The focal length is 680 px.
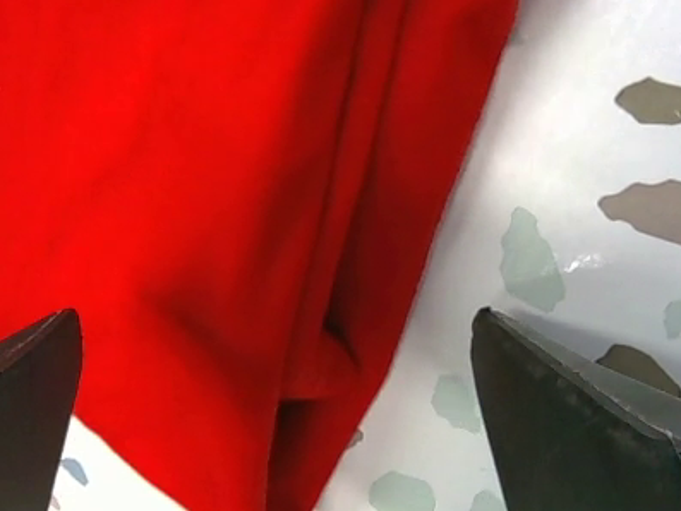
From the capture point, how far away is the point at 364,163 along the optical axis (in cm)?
14.0

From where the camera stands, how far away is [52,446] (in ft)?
0.412

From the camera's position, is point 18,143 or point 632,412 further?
point 18,143

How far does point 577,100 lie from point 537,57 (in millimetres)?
12

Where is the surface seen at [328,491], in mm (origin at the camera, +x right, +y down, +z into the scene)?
(-4, 68, 197)

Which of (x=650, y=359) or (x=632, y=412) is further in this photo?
(x=650, y=359)

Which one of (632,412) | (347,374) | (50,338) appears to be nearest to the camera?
(632,412)

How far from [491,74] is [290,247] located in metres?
0.055

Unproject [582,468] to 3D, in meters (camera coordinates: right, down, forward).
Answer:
(0.034, 0.030, 0.099)

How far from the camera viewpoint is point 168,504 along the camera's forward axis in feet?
0.797

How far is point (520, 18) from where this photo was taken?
0.457ft

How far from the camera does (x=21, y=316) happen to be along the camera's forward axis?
21.6cm

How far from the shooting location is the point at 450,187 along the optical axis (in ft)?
0.501

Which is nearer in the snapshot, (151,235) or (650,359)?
(650,359)

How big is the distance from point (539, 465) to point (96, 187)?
131mm

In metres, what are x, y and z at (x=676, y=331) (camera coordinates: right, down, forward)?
(0.065, 0.015, 0.136)

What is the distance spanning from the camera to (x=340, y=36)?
125 millimetres

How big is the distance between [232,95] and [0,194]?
0.385 ft

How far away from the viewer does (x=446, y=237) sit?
0.522ft

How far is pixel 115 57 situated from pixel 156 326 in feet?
0.230

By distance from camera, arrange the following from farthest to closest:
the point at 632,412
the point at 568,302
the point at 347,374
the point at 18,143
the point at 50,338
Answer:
1. the point at 18,143
2. the point at 347,374
3. the point at 568,302
4. the point at 50,338
5. the point at 632,412

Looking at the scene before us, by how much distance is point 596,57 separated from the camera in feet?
0.438

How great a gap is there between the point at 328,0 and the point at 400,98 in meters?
0.025
